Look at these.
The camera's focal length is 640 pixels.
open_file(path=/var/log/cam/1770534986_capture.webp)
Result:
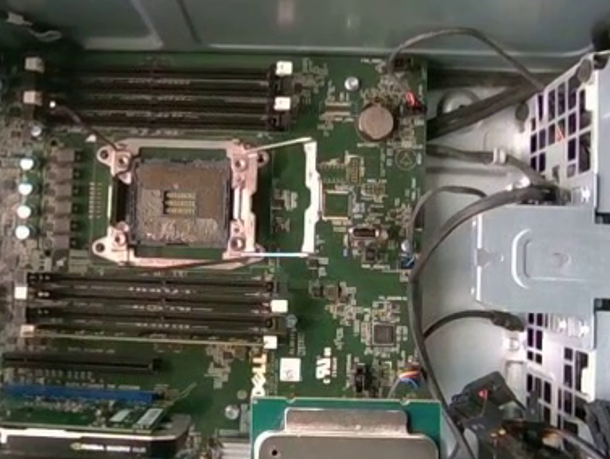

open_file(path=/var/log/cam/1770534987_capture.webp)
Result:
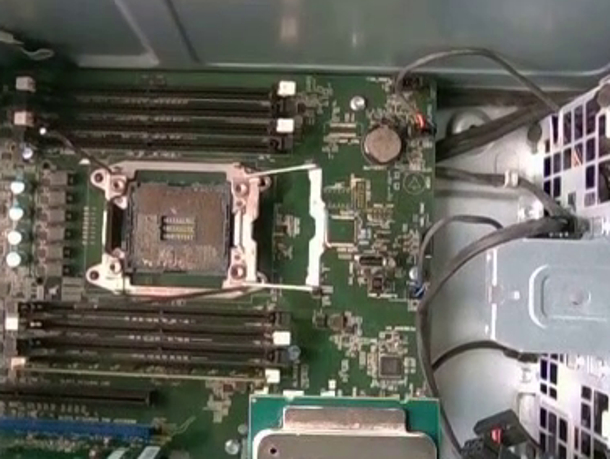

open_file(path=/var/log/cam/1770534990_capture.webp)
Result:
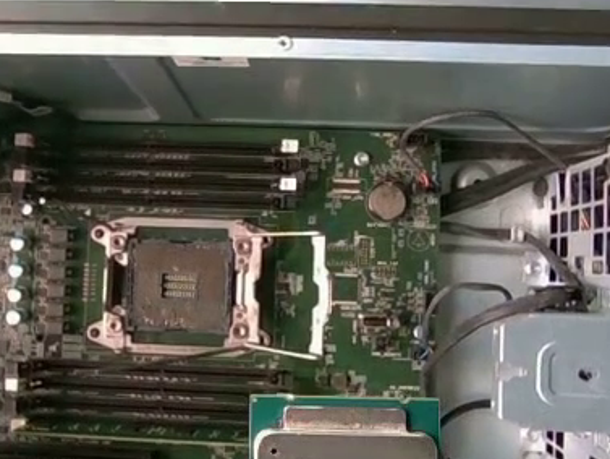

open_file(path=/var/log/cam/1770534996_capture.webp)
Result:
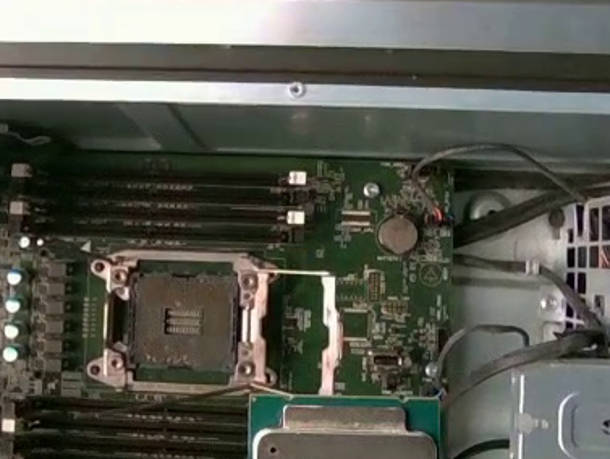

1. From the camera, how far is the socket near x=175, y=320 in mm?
343 mm
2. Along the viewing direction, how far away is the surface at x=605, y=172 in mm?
344 mm
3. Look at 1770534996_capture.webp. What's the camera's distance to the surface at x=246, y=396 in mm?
338 mm
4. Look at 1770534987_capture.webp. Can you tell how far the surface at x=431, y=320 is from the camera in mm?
365 mm
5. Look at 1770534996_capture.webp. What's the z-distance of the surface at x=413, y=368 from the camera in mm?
345 mm
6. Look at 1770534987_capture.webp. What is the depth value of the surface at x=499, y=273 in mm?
283 mm
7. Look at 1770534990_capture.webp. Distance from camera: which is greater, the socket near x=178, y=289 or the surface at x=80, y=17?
the socket near x=178, y=289
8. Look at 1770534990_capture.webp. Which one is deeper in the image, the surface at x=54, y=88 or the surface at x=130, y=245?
the surface at x=130, y=245
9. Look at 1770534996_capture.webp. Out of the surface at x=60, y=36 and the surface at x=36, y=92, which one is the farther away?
the surface at x=60, y=36
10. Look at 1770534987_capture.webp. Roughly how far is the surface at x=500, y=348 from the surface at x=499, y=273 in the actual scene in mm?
101 mm
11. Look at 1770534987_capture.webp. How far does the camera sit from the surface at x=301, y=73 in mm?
367 mm
